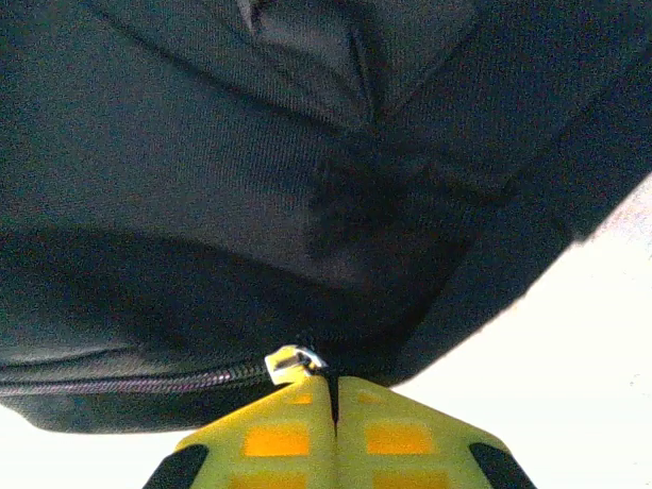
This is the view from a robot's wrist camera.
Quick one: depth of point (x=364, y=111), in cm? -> 16.0 centimetres
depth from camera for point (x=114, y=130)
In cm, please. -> 17.7 centimetres
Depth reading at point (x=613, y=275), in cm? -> 15.7 centimetres
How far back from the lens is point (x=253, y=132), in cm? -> 16.6 centimetres
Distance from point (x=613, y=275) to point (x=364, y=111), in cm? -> 11.5 centimetres
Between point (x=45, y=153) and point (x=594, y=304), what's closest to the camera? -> Point (x=594, y=304)
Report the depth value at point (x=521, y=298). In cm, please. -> 16.6 centimetres
